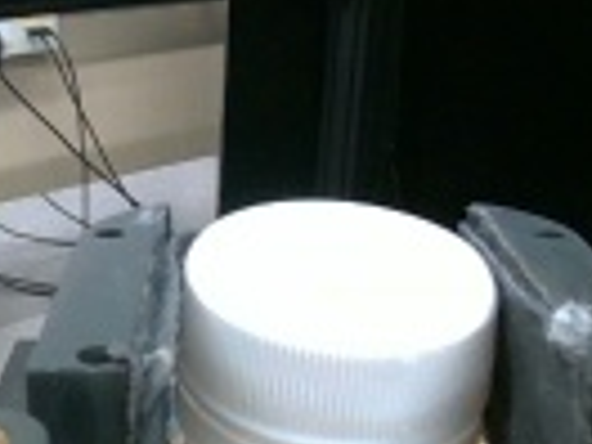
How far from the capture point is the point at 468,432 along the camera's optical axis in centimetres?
8.6

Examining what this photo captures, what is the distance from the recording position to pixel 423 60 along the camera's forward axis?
1.420m

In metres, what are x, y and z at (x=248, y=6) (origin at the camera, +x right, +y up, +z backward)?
(-0.067, 0.301, -1.365)

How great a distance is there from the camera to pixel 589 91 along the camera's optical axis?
126.2cm

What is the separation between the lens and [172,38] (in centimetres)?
175.9

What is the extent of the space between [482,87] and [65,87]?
694 millimetres

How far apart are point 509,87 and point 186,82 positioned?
0.691 meters

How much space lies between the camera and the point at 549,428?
82mm

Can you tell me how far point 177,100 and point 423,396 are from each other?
5.815 ft

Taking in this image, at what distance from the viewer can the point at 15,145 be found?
1.623m

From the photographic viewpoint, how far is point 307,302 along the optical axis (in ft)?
0.270

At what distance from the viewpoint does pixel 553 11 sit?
1.266 m

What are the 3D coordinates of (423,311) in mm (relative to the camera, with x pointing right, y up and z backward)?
(11, -8, -84)

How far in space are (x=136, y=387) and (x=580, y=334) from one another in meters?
0.036

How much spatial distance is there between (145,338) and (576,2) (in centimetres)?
125.3

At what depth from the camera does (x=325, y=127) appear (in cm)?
148.3

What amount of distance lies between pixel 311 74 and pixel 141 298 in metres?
1.382

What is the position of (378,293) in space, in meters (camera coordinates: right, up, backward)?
(0.007, -0.006, -0.085)
